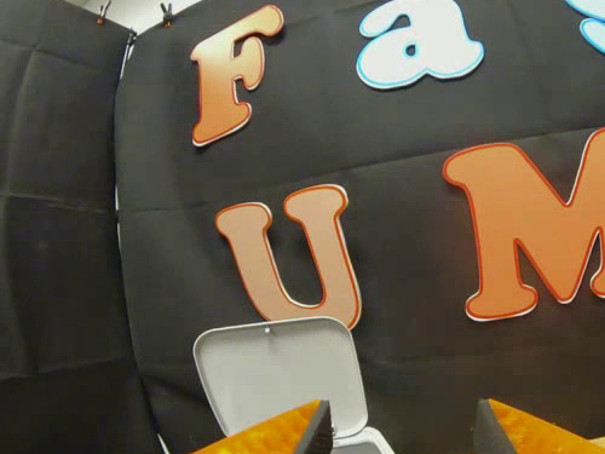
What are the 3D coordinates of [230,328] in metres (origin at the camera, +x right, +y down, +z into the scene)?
(-0.097, 0.145, 0.477)

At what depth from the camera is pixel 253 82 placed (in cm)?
87.0

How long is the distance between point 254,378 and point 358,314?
29.0 centimetres

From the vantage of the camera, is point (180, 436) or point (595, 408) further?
point (180, 436)

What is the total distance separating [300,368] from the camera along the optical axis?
49.0 cm

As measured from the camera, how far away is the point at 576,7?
49.7 cm

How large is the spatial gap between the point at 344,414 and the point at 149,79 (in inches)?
43.46

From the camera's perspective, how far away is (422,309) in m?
0.661

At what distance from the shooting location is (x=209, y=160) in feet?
3.006

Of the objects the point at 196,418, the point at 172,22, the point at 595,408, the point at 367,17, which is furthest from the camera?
the point at 172,22

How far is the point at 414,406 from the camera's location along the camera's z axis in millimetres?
686

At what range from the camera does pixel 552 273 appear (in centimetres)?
54.3

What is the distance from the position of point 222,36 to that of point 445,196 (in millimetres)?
785

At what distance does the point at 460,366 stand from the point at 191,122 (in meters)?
0.898

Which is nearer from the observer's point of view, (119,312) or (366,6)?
(366,6)

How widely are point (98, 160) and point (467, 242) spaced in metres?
0.951

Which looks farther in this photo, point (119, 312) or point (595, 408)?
point (119, 312)

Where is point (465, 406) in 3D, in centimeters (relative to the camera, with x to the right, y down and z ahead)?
(29.8, 40.9, 64.1)

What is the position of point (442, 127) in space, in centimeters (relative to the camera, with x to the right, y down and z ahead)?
(24.4, -20.4, 64.0)

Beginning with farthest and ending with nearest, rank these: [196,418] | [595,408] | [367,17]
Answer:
[196,418]
[367,17]
[595,408]

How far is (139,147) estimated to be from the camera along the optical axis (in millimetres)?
1002

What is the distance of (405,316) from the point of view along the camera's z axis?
676mm

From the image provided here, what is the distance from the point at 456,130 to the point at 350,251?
1.047 ft
